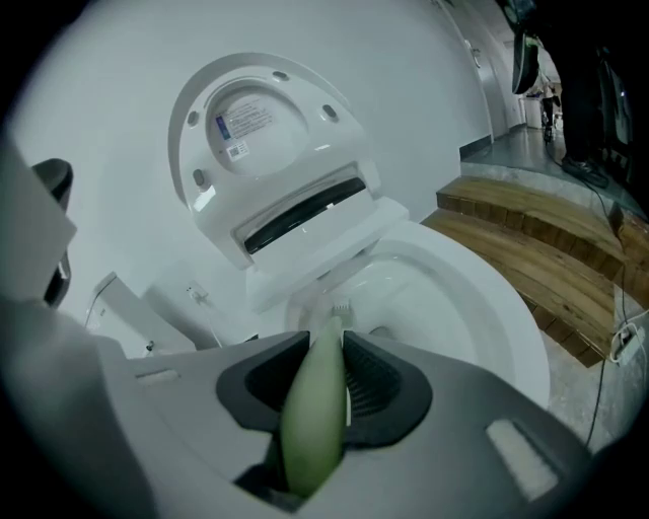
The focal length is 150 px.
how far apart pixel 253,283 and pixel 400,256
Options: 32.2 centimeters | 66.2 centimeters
32.2 centimeters
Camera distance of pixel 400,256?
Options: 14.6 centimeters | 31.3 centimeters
31.3 centimeters
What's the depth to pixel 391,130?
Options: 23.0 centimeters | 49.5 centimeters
49.5 centimeters
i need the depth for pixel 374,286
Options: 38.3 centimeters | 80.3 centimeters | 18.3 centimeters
38.3 centimeters
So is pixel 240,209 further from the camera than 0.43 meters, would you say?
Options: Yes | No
No
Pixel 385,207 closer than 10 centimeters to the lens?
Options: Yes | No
No
